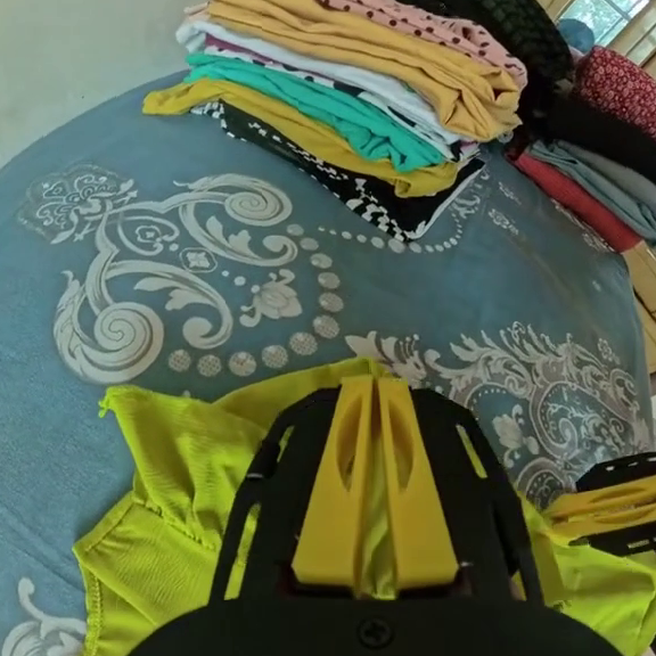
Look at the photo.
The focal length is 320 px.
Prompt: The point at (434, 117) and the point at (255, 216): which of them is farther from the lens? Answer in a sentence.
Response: Out of the point at (434, 117) and the point at (255, 216), the one further from the camera is the point at (255, 216).

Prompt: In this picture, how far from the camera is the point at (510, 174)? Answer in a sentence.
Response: The distance between the camera and the point at (510, 174) comes out to 69.8 centimetres.

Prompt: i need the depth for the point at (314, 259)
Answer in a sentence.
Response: The point at (314, 259) lies at roughly 36.4 centimetres from the camera.

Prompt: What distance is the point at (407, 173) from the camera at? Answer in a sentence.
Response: From the viewpoint of this photo, the point at (407, 173) is 35.9 centimetres away.

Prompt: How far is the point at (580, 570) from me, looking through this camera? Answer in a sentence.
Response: The depth of the point at (580, 570) is 23.3 centimetres.

